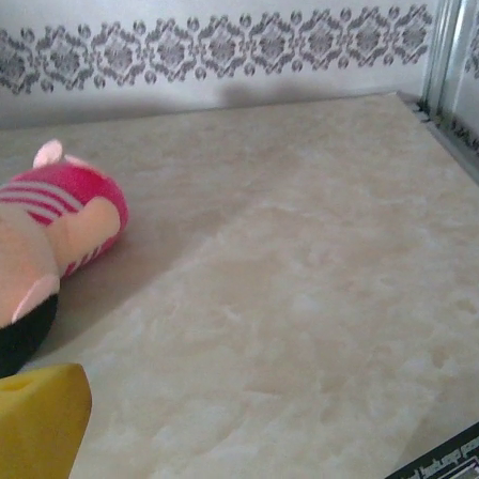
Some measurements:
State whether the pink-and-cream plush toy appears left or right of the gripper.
left
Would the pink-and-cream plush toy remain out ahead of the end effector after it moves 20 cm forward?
no
